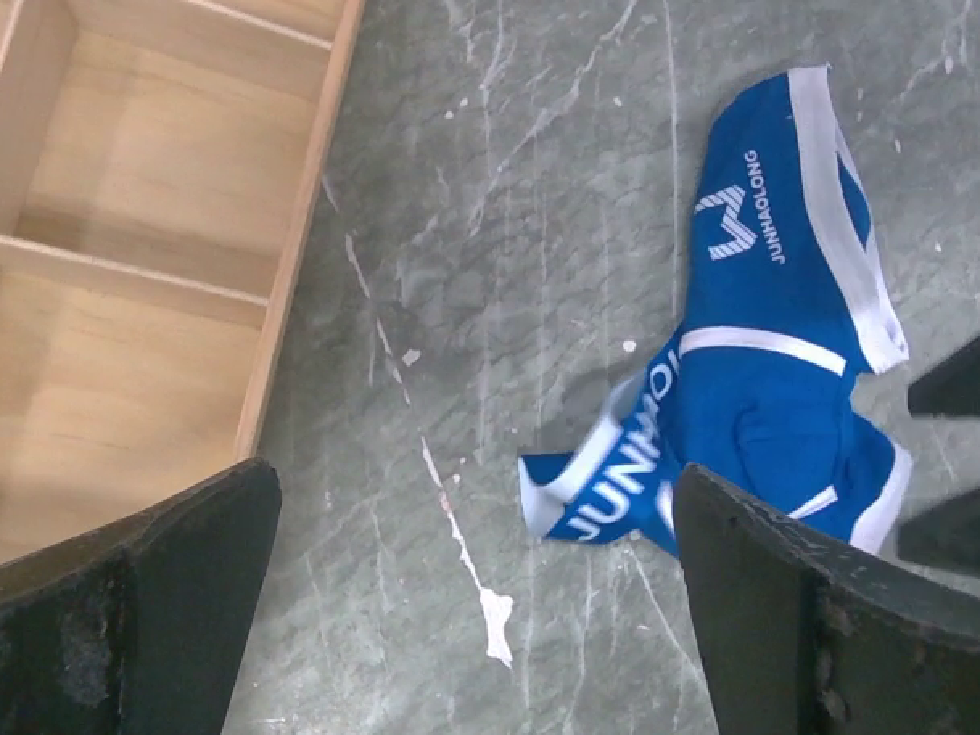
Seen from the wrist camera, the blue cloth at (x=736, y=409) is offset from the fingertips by 12.4 centimetres to the right.
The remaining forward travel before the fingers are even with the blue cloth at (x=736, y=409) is 13.5 centimetres.
